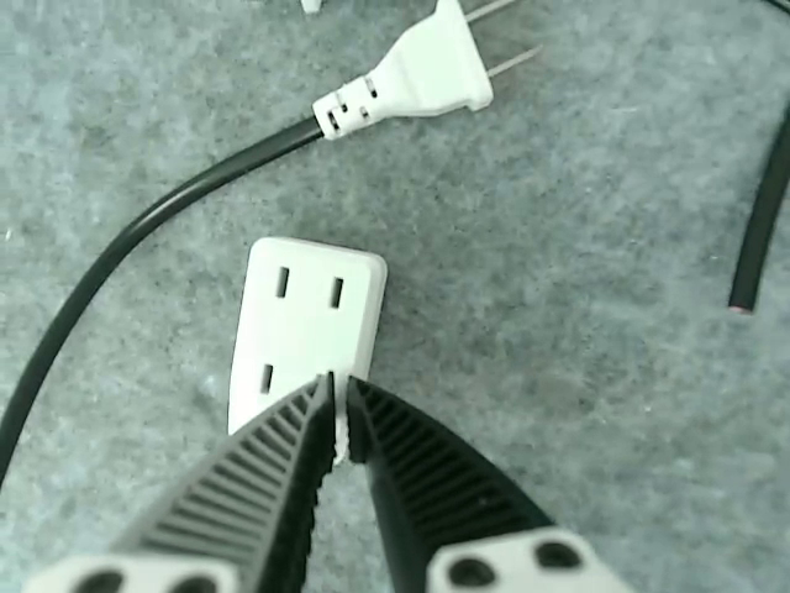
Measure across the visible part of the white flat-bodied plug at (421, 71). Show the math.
Real span ≈ 2.0 cm
Endpoints: (396, 40), (454, 110)
Span in the image = √((454 - 396)² + (110 - 40)²) = 91 px
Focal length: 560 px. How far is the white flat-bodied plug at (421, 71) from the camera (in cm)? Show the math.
Depth = focal length × real span / span in the image = 560 × 2.0 / 91 = 12.3 cm
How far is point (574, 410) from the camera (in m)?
0.14
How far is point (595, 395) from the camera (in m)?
0.14
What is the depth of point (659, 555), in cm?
13.7
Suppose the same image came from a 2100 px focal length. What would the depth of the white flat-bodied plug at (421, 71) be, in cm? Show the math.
Depth = focal length × real span / span in the image = 2100 × 2.0 / 91 = 46.2 cm
